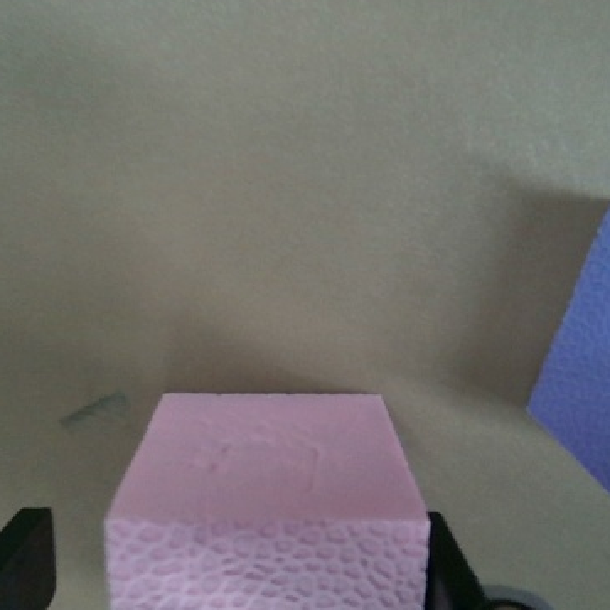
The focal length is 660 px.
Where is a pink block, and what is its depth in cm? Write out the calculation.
Pixel: (268, 518)
Edge pixels: (107, 548), (427, 548)
Apparent span = 427 − 107 = 320 px
Real span ≈ 5.9 cm
Depth = focal length × real span / apparent span = 660 × 5.9 / 320 = 12.2 cm
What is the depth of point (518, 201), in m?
0.165
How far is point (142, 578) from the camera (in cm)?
12.1
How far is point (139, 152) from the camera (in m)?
0.163
